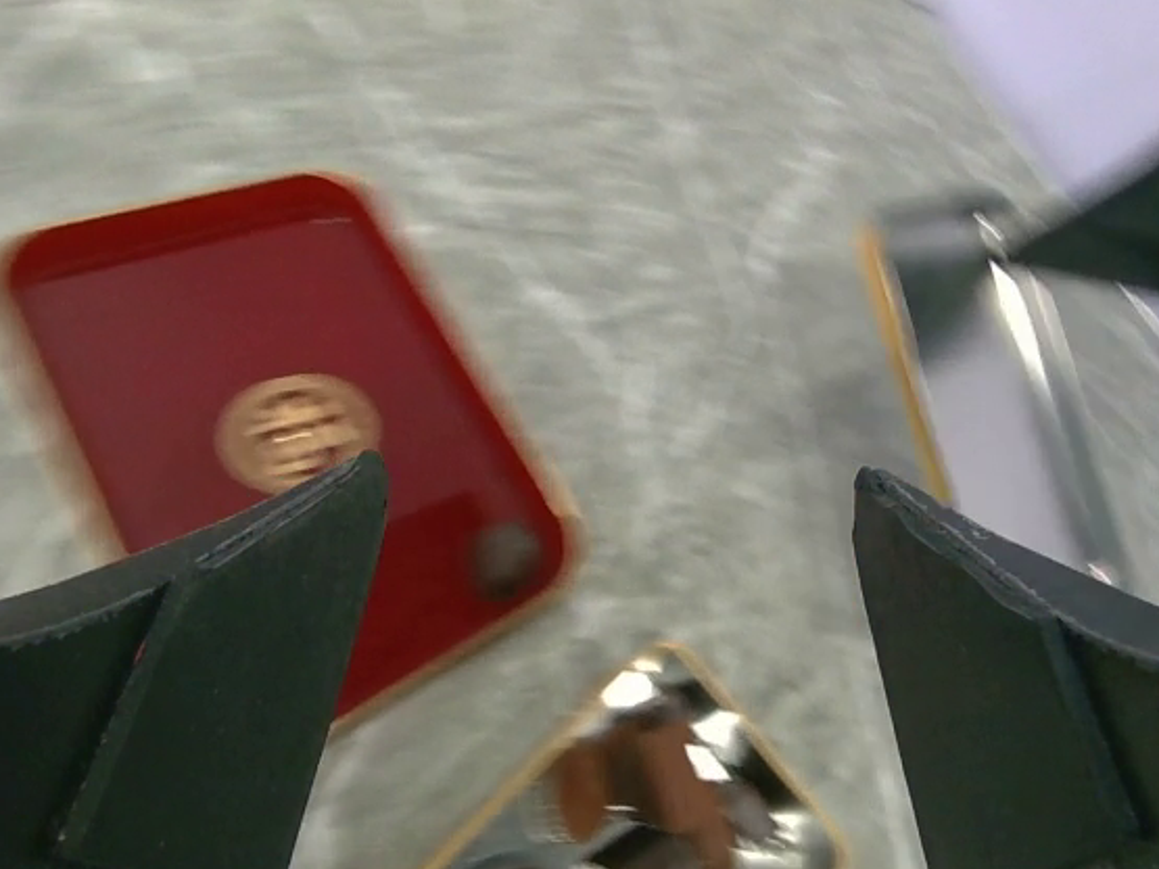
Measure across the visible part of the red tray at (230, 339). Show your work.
Actual size ≈ 16.5 cm
Edge pixels: (114, 531), (444, 314)
Size in pixels = √((444 - 114)² + (531 - 314)²) = 395 px
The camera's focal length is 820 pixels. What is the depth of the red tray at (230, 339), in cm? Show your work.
Depth = focal length × actual size / size in pixels = 820 × 16.5 / 395 = 34.3 cm
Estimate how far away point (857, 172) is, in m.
0.62
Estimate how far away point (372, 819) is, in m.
0.30
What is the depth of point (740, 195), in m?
0.55
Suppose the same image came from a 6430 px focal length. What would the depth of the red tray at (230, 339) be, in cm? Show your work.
Depth = focal length × actual size / size in pixels = 6430 × 16.5 / 395 = 268.6 cm
